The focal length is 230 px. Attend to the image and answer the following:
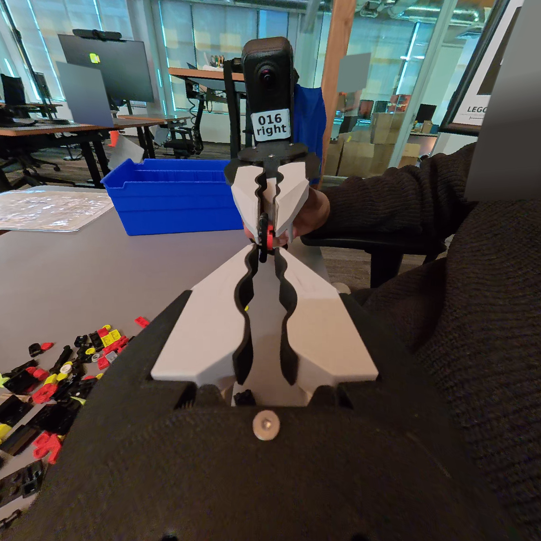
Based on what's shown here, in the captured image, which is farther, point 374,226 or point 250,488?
point 374,226

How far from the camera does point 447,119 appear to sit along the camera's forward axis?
2.078ft

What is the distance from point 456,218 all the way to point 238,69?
157.2 centimetres

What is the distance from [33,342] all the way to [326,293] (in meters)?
0.31

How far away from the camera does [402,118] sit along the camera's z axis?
3.58 m

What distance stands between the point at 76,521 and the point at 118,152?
3.61 meters

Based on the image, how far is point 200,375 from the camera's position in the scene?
2.52 inches

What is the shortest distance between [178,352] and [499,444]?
6.19 inches

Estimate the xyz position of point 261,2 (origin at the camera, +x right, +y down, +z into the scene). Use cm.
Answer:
(-18.6, -543.7, 460.8)

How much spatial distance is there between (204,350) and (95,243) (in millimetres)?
448

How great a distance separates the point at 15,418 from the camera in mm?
177

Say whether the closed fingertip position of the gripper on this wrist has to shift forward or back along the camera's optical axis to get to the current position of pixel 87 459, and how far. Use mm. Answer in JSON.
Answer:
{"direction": "back", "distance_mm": 105}

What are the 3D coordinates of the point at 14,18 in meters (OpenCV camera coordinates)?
(-5.022, -4.945, 4.453)

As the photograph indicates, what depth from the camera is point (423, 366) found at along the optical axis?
155 mm

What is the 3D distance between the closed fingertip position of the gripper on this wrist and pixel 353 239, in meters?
0.28

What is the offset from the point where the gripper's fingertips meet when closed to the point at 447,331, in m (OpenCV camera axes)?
(0.120, 0.056, 0.001)

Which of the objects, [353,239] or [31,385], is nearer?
[31,385]

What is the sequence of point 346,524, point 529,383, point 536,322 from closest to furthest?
1. point 346,524
2. point 529,383
3. point 536,322

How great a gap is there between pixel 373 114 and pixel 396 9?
1960 mm

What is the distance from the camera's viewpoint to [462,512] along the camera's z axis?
0.128 ft

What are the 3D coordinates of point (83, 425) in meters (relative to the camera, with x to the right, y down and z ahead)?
(-0.044, 0.037, 0.054)

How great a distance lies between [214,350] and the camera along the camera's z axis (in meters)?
0.07

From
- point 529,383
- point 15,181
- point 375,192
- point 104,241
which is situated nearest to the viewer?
point 529,383

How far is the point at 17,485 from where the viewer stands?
147mm

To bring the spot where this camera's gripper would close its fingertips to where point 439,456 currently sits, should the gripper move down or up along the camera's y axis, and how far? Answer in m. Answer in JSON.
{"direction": "down", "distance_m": 0.054}

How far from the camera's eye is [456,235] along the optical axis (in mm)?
235

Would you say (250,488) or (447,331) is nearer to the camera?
(250,488)
